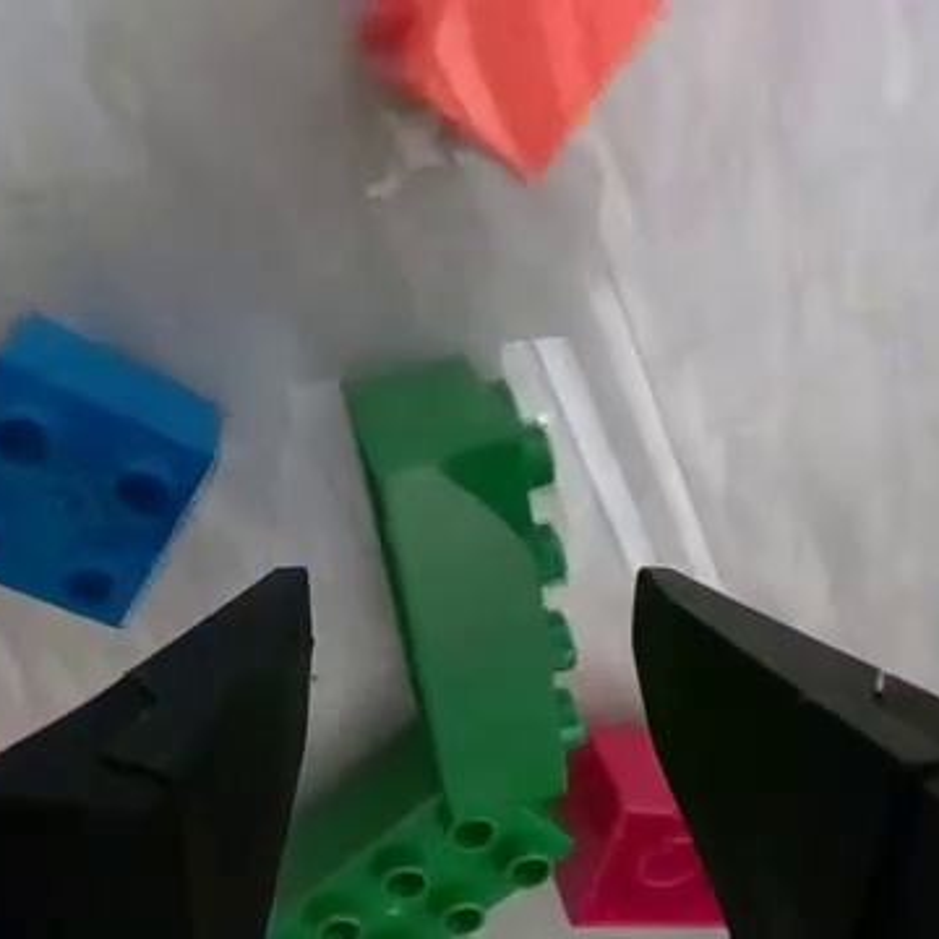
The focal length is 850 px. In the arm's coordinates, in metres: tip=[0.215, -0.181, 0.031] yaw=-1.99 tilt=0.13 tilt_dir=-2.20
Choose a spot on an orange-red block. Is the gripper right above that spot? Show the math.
Orange-red block: at (499, 63)
Where the gripper would land: (452, 587)
Error right in the picture ≈ 0.002 m
Error up in the picture ≈ 0.064 m
Picture right, in the arm's axes = (cos(yaw), sin(yaw)) = (cos(-1.99), sin(-1.99)) = (-0.407, -0.913)
Picture up, in the arm's axes = (-sin(yaw), cos(yaw)) = (0.913, -0.407)
Move = error right · picture right + error up · picture up = 0.002 · (-0.407, -0.913) + 0.064 · (0.913, -0.407) = (0.058, -0.028) m
Goal = tip + move = (0.215, -0.181) + (0.058, -0.028) = (0.273, -0.209) m
Length of the move = √(0.058² + (-0.028)²) = 0.064 m
Lined up (within 0.02 m)? 0.064 ≥ 0.02, so no
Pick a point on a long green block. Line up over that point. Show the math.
Long green block: at (457, 614)
Where the gripper would land: (452, 587)
Error right in the picture ≈ 0.001 m
Error up in the picture ≈ -0.005 m
Picture right, in the arm's axes = (cos(yaw), sin(yaw)) = (cos(-1.99), sin(-1.99)) = (-0.407, -0.913)
Picture up, in the arm's axes = (-sin(yaw), cos(yaw)) = (0.913, -0.407)
Move = error right · picture right + error up · picture up = 0.001 · (-0.407, -0.913) + (-0.005) · (0.913, -0.407) = (-0.005, 0.001) m
Goal = tip + move = (0.215, -0.181) + (-0.005, 0.001) = (0.210, -0.180) m
Length of the move = √((-0.005)² + 0.001²) = 0.005 m
Lined up before moving (within 0.02 m)? 0.005 < 0.02, so yes
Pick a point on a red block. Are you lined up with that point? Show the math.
Red block: at (622, 833)
Where the gripper would land: (452, 587)
Error right in the picture ≈ 0.037 m
Error up in the picture ≈ -0.063 m
Picture right, in the arm's axes = (cos(yaw), sin(yaw)) = (cos(-1.99), sin(-1.99)) = (-0.407, -0.913)
Picture up, in the arm's axes = (-sin(yaw), cos(yaw)) = (0.913, -0.407)
Move = error right · picture right + error up · picture up = 0.037 · (-0.407, -0.913) + (-0.063) · (0.913, -0.407) = (-0.073, -0.008) m
Goal = tip + move = (0.215, -0.181) + (-0.073, -0.008) = (0.142, -0.189) m
Length of the move = √((-0.073)² + (-0.008)²) = 0.073 m
Lined up (within 0.02 m)? 0.073 ≥ 0.02, so no
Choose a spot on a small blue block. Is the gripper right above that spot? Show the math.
Small blue block: at (63, 468)
Where the gripper would land: (452, 587)
Error right in the picture ≈ -0.052 m
Error up in the picture ≈ 0.015 m
Picture right, in the arm's axes = (cos(yaw), sin(yaw)) = (cos(-1.99), sin(-1.99)) = (-0.407, -0.913)
Picture up, in the arm's axes = (-sin(yaw), cos(yaw)) = (0.913, -0.407)
Move = error right · picture right + error up · picture up = -0.052 · (-0.407, -0.913) + 0.015 · (0.913, -0.407) = (0.035, 0.041) m
Goal = tip + move = (0.215, -0.181) + (0.035, 0.041) = (0.250, -0.140) m
Length of the move = √(0.035² + 0.041²) = 0.054 m
Lined up (within 0.02 m)? 0.054 ≥ 0.02, so no
